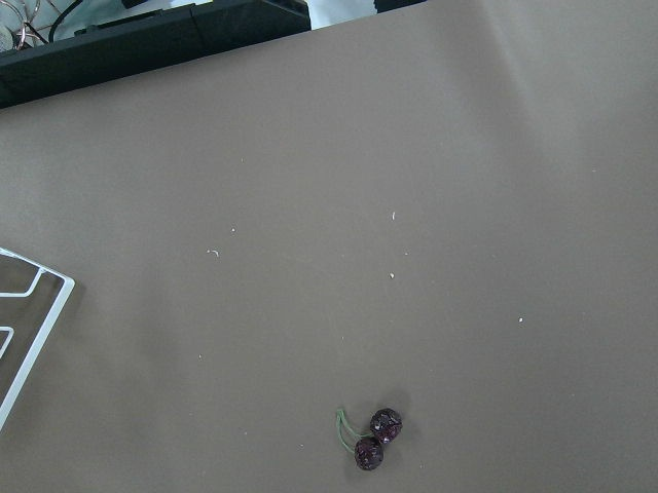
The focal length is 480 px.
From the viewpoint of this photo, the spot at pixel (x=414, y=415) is 40.2cm away.
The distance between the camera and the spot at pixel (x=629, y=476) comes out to 39.0cm.
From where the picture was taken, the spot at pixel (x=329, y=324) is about 41.7cm away.
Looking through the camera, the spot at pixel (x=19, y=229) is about 43.6cm away.
